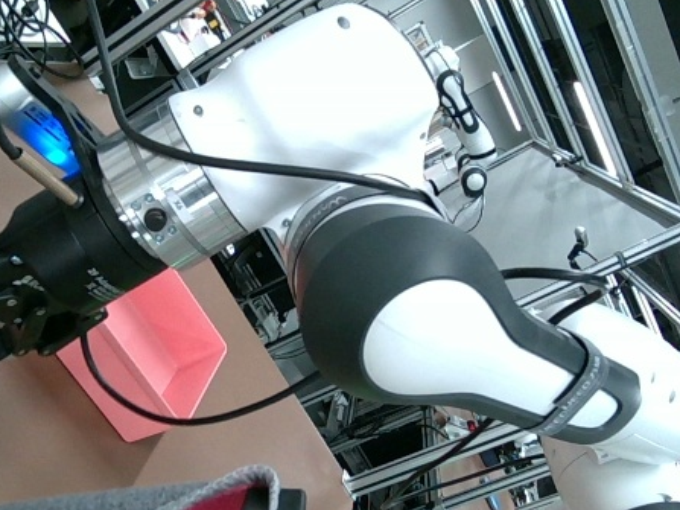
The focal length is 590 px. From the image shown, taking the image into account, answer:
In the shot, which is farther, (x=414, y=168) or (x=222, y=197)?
(x=414, y=168)

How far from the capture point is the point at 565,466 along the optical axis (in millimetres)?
505

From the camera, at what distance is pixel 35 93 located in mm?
324

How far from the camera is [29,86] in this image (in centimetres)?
32.2

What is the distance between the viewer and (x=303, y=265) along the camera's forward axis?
1.083 ft

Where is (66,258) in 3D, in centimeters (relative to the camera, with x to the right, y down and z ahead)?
(-16.7, 0.2, 35.0)

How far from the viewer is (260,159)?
351 mm

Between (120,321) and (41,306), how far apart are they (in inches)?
26.56

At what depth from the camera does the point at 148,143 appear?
0.34 metres

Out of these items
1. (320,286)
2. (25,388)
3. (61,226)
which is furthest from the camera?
(25,388)

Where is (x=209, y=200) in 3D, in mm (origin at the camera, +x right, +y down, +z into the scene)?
(-79, -33, 354)

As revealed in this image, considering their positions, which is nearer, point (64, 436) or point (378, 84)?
point (378, 84)

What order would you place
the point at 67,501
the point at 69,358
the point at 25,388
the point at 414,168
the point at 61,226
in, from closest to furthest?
1. the point at 67,501
2. the point at 61,226
3. the point at 414,168
4. the point at 25,388
5. the point at 69,358

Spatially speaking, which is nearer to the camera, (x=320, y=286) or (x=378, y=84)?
(x=320, y=286)

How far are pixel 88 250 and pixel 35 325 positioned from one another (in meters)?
0.07

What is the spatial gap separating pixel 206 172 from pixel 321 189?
0.07 metres

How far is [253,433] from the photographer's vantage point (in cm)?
122.2

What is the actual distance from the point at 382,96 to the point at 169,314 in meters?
0.84

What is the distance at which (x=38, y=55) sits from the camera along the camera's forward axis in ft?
3.77

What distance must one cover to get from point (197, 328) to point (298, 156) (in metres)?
0.82

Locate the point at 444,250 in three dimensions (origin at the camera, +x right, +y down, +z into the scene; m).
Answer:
(0.056, -0.002, 0.320)

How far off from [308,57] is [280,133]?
48 millimetres

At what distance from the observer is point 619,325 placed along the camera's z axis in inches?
17.35
